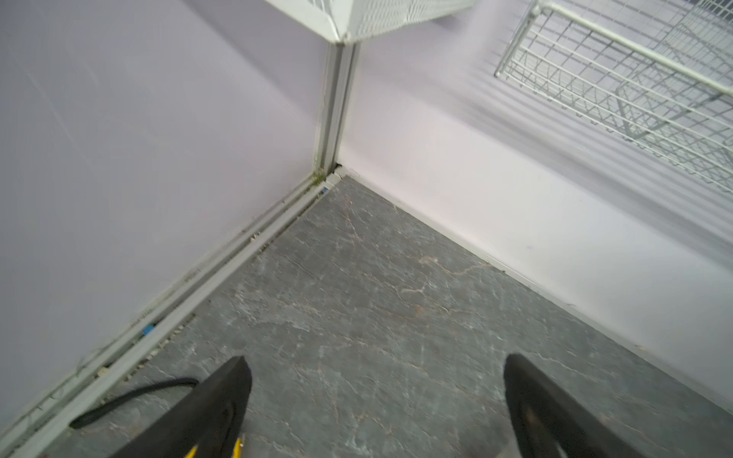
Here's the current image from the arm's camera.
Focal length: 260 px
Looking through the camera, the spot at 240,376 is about 92 mm away.
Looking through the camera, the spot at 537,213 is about 408 mm away.
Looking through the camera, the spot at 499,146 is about 382 mm away.
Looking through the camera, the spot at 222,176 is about 318 mm away.
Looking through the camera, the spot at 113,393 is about 226 mm away.
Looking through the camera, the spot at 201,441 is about 77 mm away.
